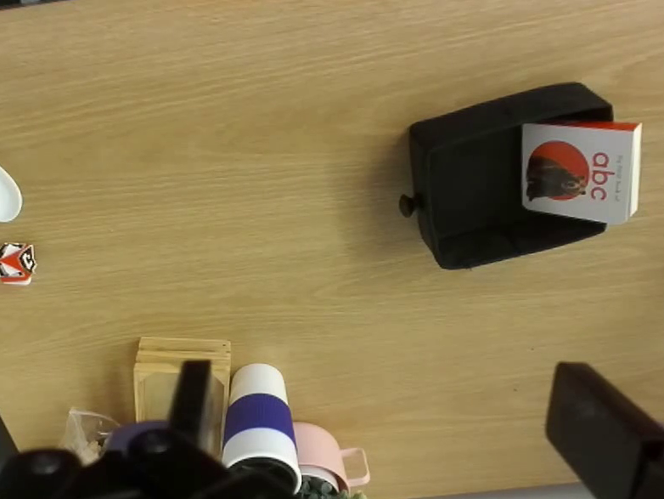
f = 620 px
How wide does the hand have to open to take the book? ~10.7cm.
